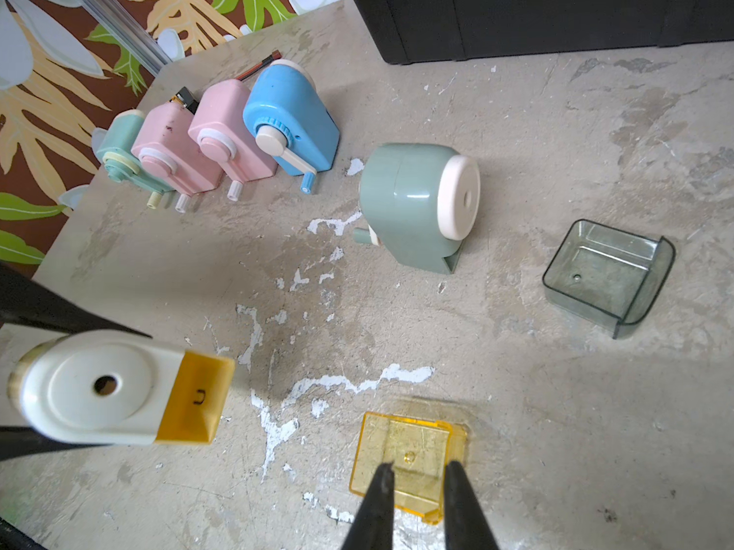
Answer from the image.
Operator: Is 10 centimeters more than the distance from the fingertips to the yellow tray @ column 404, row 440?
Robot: no
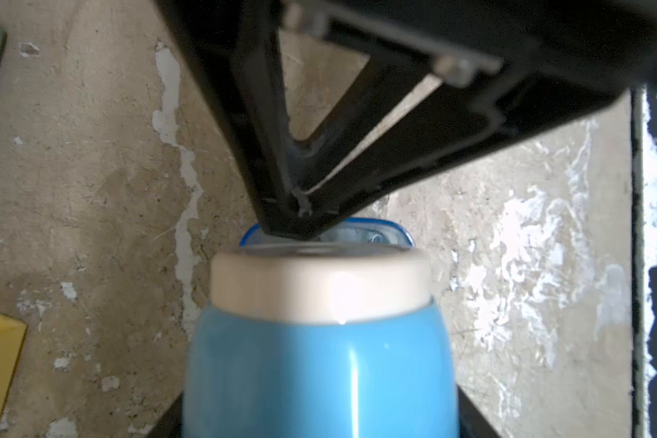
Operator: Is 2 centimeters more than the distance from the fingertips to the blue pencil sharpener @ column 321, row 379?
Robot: no
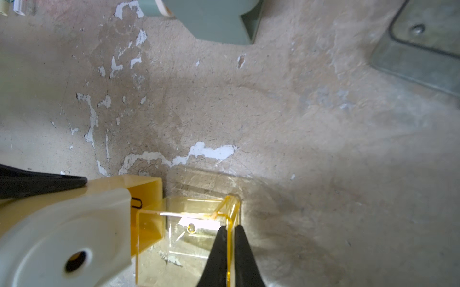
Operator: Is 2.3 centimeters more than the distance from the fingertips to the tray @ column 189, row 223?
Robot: no
